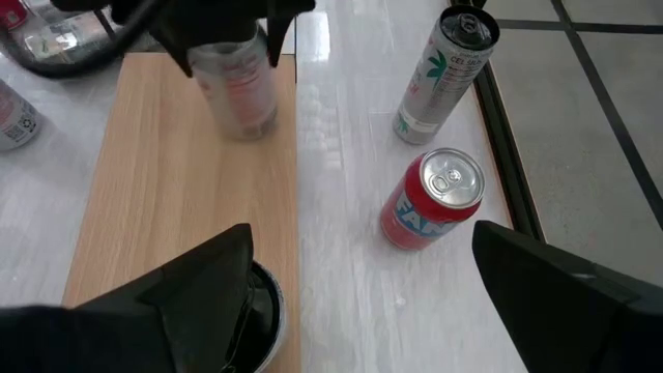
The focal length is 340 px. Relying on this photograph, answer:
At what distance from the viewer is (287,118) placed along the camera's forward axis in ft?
1.211

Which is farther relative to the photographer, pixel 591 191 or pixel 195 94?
pixel 591 191

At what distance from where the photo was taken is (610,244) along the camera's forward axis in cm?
132.6

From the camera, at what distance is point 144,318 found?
5.3 cm

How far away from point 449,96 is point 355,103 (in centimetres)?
13.6

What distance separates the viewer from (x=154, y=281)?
0.215 ft

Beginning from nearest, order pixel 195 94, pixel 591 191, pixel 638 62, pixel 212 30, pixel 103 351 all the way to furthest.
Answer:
pixel 103 351 < pixel 212 30 < pixel 195 94 < pixel 591 191 < pixel 638 62

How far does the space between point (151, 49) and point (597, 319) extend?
0.509 meters

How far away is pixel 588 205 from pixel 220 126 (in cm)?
158.1

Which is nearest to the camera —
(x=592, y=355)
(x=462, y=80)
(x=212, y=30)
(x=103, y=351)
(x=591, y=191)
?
(x=103, y=351)

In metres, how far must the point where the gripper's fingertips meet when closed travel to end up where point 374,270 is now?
0.259

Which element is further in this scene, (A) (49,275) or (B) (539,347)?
(A) (49,275)

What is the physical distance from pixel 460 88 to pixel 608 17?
7.635ft

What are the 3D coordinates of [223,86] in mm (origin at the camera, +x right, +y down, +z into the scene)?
(-86, -78, 265)

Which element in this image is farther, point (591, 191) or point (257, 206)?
point (591, 191)

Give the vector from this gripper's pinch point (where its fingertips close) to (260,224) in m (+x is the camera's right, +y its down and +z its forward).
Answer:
(-0.079, 0.018, 0.208)

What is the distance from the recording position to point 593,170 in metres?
1.463

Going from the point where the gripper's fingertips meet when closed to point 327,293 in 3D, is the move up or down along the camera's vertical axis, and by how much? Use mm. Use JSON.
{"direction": "down", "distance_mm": 91}

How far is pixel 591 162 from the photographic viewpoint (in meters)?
1.480

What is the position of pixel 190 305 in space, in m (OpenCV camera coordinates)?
(-0.028, 0.024, 0.067)

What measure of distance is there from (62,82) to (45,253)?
0.218 metres

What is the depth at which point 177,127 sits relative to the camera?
350mm

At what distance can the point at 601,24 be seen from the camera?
1.892m

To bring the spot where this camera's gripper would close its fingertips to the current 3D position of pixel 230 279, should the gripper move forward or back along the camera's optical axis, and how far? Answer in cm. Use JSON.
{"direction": "back", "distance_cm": 2.3}

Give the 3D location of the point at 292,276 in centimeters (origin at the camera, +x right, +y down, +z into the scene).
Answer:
(-3.6, 8.0, 30.0)

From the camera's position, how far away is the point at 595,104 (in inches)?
64.00

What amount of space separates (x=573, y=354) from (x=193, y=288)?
8.1 cm
